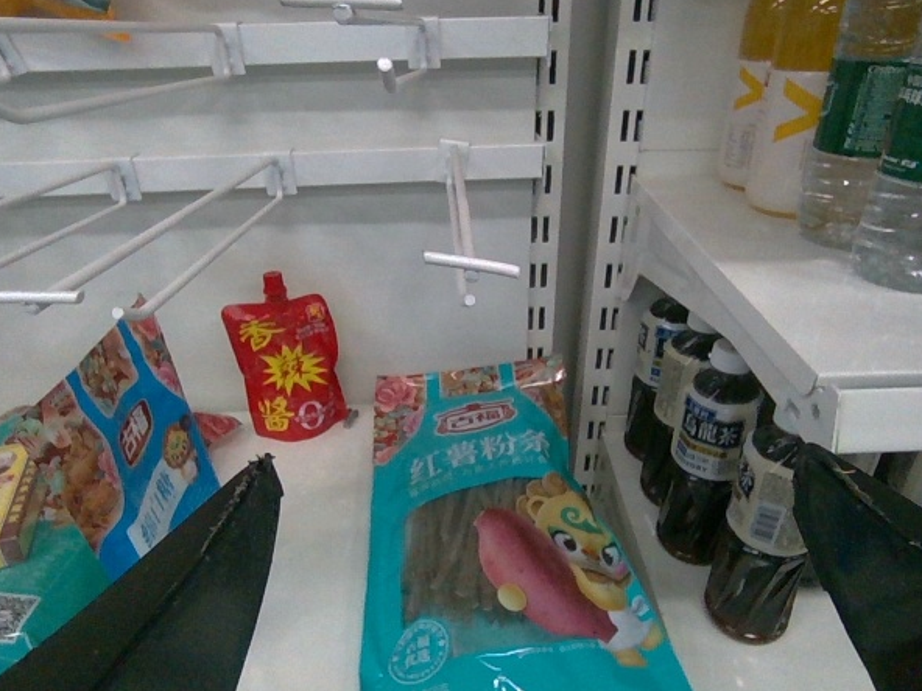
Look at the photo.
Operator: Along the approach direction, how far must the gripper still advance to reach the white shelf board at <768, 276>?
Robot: Approximately 27.3 cm
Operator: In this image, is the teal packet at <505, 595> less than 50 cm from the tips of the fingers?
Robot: Yes
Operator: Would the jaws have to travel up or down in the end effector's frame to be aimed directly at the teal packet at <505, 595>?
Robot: Down
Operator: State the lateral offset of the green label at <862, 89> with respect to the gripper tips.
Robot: Right: 22.4 cm
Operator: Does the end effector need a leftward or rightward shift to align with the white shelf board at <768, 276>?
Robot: Right
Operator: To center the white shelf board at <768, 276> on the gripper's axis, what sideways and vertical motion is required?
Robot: Right: 17.2 cm; down: 8.8 cm
